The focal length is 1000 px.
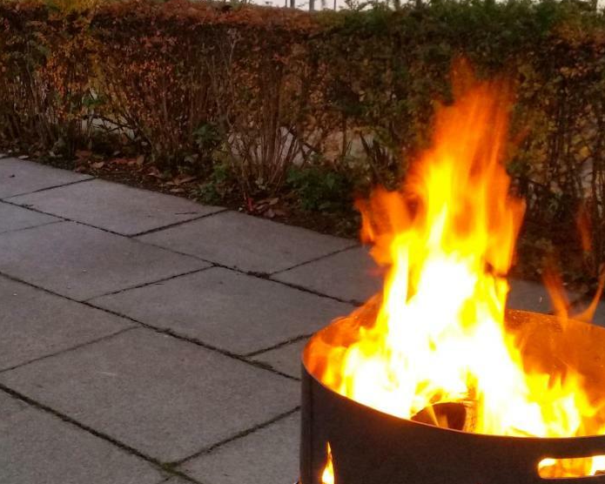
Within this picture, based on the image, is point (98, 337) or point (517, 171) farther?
point (517, 171)

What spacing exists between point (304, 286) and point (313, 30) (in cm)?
158

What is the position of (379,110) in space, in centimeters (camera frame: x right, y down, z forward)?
(41, -69, 521)

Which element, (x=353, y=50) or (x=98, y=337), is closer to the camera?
(x=98, y=337)

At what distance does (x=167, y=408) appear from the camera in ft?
11.2

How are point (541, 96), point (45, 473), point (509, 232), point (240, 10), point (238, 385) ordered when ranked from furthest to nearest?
point (240, 10) → point (541, 96) → point (238, 385) → point (45, 473) → point (509, 232)

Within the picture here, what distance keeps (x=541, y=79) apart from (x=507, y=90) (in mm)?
176

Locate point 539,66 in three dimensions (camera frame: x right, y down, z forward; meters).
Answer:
(1.10, -0.81, 4.58)

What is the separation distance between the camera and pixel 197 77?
20.6 ft

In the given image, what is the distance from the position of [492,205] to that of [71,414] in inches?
67.6

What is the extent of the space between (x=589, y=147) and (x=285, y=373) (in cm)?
189

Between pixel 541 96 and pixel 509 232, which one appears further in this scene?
pixel 541 96

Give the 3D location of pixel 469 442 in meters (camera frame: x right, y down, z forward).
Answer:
(0.28, 0.34, 1.67)

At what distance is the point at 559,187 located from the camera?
4807 mm

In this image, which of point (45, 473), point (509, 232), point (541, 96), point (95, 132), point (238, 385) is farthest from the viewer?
point (95, 132)

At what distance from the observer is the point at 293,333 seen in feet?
13.4

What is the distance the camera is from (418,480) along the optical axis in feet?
5.68

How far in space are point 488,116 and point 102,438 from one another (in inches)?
102

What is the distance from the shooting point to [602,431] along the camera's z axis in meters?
2.09

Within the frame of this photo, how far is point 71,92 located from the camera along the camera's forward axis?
7.22 metres

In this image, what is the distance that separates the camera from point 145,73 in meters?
6.62

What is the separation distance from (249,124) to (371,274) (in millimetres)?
1592

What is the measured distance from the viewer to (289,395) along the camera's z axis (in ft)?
11.5
